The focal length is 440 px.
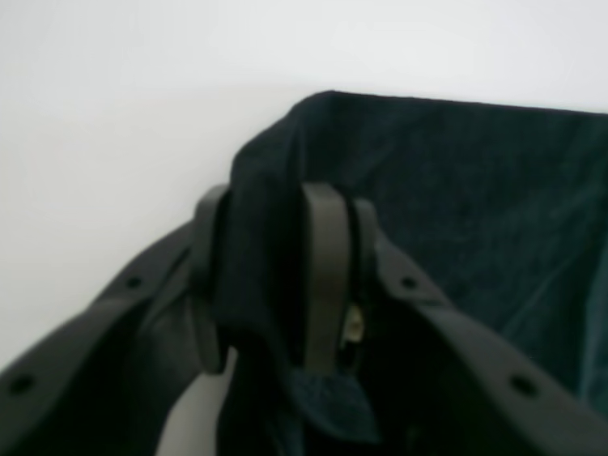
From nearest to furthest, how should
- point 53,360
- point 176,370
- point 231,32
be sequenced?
point 53,360
point 176,370
point 231,32

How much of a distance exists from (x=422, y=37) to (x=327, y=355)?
0.114 meters

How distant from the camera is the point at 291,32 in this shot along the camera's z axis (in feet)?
0.446

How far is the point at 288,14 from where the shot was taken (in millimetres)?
136

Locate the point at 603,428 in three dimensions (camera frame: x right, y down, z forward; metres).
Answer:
(0.037, 0.025, 0.055)

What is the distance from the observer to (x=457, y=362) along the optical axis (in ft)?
0.219

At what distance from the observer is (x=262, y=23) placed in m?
0.132

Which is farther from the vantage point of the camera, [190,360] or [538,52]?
[538,52]

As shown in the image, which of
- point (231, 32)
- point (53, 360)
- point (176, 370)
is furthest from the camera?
point (231, 32)

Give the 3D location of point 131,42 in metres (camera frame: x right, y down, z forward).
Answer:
(-0.047, -0.051, 0.119)

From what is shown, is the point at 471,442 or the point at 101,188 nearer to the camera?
the point at 471,442

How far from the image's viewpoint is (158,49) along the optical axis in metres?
0.122

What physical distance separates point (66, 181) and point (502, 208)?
14.2 centimetres

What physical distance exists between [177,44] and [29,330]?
88 millimetres

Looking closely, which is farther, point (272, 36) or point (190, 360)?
point (272, 36)

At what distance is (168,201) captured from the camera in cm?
12.3

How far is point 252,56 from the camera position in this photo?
0.431 feet

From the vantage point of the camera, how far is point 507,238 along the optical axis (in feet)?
0.528

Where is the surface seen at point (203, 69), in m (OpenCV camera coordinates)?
(-0.029, -0.046, 0.126)

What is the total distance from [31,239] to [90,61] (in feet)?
0.163

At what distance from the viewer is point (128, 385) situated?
71 millimetres

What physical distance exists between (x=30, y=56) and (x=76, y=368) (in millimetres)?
90
